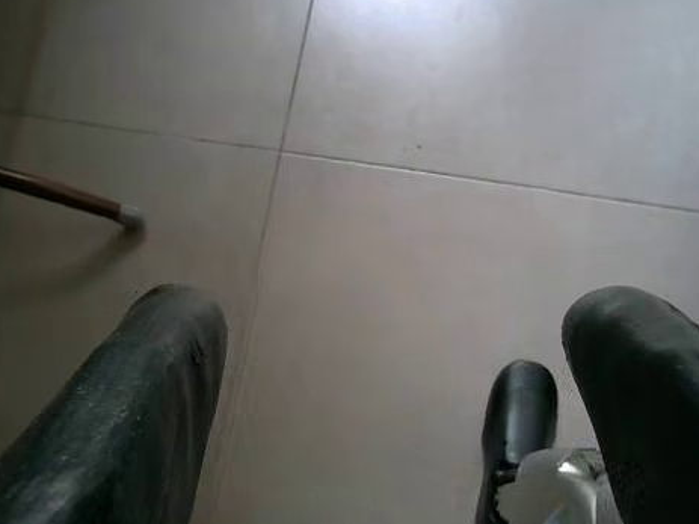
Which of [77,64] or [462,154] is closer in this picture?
[462,154]

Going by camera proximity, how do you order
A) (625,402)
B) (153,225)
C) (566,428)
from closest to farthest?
(625,402)
(566,428)
(153,225)

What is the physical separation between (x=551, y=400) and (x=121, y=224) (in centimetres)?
53.8

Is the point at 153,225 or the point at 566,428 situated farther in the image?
the point at 153,225

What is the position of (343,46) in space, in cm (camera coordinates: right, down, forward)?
(-0.7, -25.5, 74.0)

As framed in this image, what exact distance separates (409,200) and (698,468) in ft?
2.109

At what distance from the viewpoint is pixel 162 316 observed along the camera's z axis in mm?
84

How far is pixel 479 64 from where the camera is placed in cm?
71.0

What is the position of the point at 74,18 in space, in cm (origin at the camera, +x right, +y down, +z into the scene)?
(-36.9, -32.6, 84.4)

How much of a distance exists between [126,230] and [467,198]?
1.349 ft

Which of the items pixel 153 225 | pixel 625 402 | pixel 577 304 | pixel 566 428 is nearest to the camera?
pixel 625 402

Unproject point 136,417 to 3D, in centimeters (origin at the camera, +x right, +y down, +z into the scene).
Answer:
(-2.2, 1.6, 6.3)

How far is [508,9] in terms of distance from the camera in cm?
71.3

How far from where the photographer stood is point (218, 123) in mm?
755

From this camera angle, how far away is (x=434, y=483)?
645mm

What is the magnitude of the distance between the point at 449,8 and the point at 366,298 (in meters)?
0.352

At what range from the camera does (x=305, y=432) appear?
0.675 meters

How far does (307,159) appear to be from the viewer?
728mm

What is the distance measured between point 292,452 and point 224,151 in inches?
14.27

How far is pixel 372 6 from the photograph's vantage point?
0.741m

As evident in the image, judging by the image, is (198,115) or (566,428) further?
(198,115)

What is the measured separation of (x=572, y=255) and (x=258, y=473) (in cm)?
42.0

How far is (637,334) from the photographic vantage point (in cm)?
8.2
